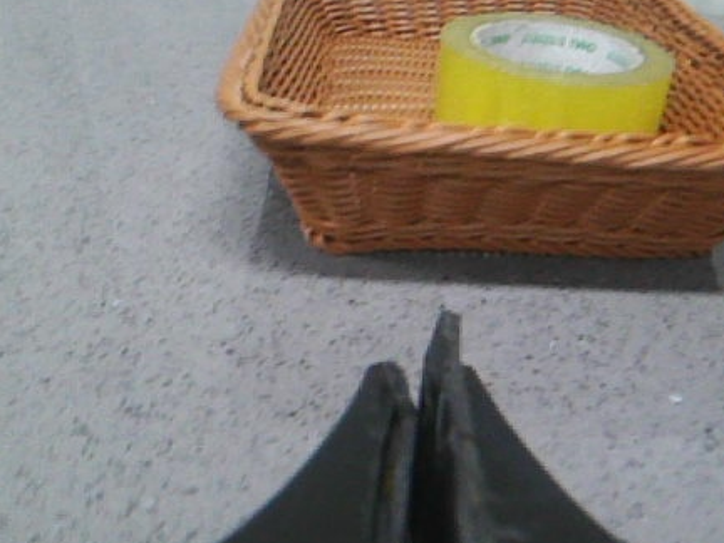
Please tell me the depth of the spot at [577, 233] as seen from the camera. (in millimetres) 320
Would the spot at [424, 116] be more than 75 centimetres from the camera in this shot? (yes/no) no
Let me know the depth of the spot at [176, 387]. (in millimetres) 262
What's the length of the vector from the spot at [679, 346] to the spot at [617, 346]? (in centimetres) 2
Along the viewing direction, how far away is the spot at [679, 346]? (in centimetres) 29
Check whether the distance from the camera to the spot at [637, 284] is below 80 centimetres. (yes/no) yes
